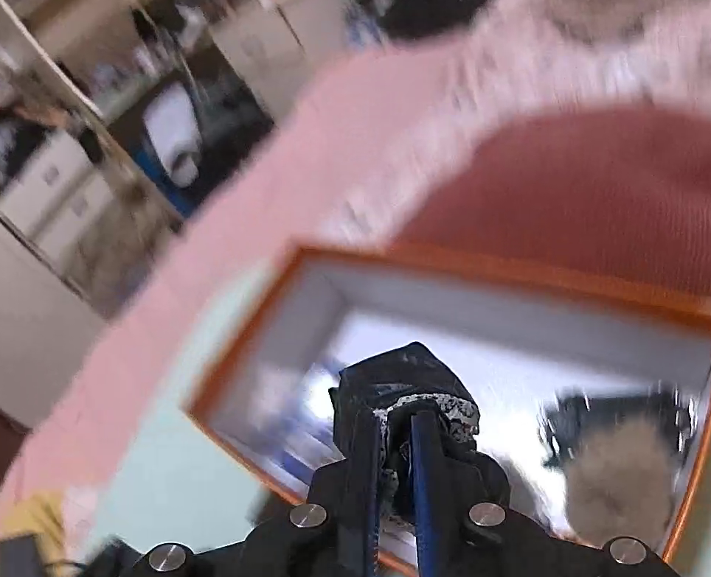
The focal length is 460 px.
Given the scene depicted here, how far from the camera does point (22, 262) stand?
4.650ft

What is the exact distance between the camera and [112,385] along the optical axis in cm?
75.8

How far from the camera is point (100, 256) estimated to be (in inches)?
66.19

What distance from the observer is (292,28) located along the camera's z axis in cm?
112.8

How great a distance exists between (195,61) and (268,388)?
5.719 feet

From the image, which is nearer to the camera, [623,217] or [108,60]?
[623,217]

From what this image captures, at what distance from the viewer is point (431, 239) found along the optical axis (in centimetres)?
31.3

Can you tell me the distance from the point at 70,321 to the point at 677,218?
1.940 metres

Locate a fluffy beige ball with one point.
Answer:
[617,491]

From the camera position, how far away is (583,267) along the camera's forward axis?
9.19 inches

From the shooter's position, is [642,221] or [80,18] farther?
[80,18]

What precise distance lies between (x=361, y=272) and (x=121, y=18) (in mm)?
2214

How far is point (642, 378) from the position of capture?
0.582ft

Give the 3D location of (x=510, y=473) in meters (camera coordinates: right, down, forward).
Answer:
(0.072, 0.087, 0.191)

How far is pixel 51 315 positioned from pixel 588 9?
198.0cm

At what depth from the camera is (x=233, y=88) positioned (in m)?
1.600

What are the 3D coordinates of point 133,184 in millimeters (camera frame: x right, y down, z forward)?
(-939, -443, 1720)

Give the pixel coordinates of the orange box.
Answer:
(706, 399)

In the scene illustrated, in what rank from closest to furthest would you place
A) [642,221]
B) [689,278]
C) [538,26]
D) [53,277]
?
[689,278]
[642,221]
[538,26]
[53,277]
